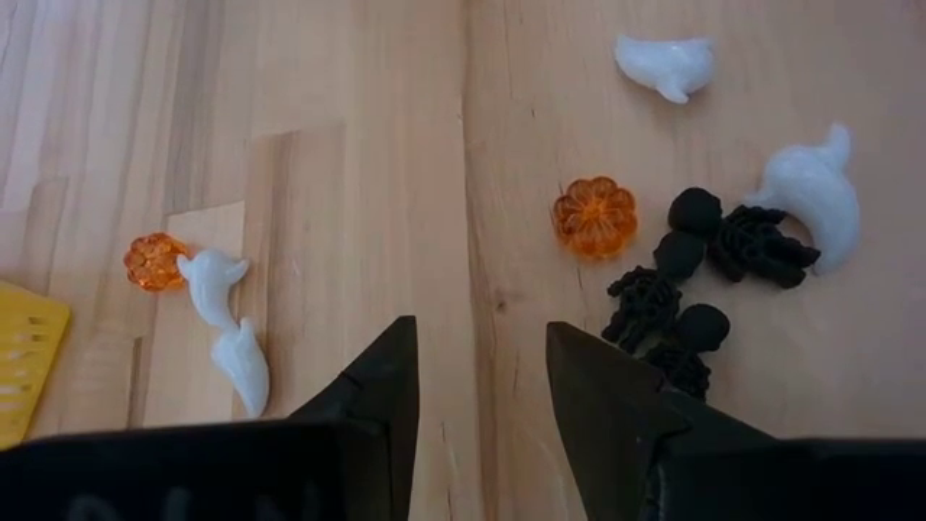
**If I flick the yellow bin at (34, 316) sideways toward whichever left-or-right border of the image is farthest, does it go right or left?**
Right.

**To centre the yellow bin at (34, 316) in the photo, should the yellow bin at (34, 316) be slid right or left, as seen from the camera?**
Right.

